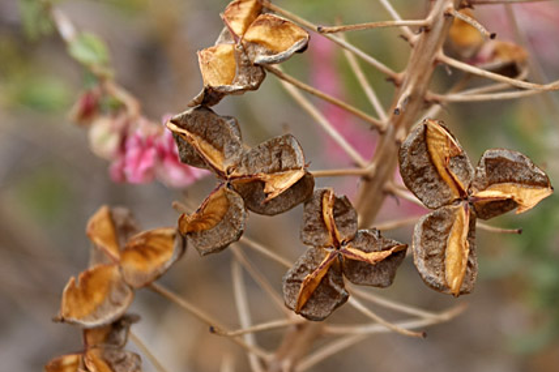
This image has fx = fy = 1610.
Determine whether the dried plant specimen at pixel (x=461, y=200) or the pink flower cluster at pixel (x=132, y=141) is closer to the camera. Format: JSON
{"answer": "dried plant specimen"}

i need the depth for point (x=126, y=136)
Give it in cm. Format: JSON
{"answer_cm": 25.6}

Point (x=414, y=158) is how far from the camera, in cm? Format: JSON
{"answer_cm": 20.0}

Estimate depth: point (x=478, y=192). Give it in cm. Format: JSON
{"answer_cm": 20.2}

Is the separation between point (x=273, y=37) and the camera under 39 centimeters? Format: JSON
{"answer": true}

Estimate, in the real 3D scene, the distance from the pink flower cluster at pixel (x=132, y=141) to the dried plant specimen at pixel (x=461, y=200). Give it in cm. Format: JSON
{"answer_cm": 7.1}

